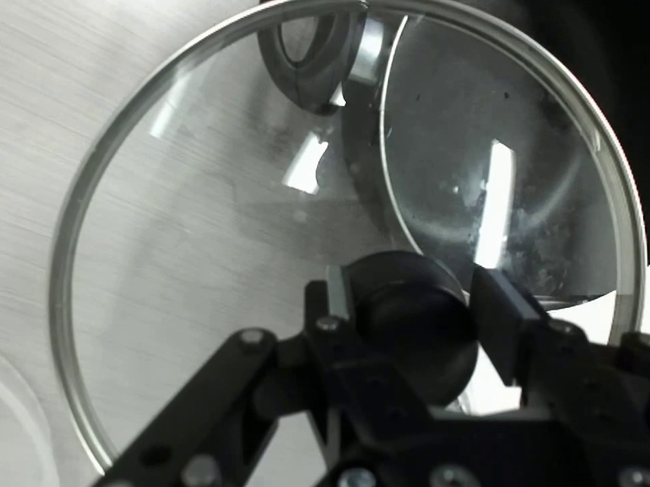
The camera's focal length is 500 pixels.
[INFO] the surface at 104,381 distance from lens (cm): 36
[INFO] d(the surface at 104,381, the surface at 553,276) (cm): 31
[INFO] the surface at 18,143 → the surface at 564,199 length (cm): 32
[INFO] the surface at 583,194 distance from lens (cm): 22
[INFO] depth separation the surface at 474,351 to the surface at 18,143 (cm): 15
[INFO] the surface at 424,366 camera range (cm): 15
[INFO] the surface at 583,194 → the surface at 474,351 length (cm): 11
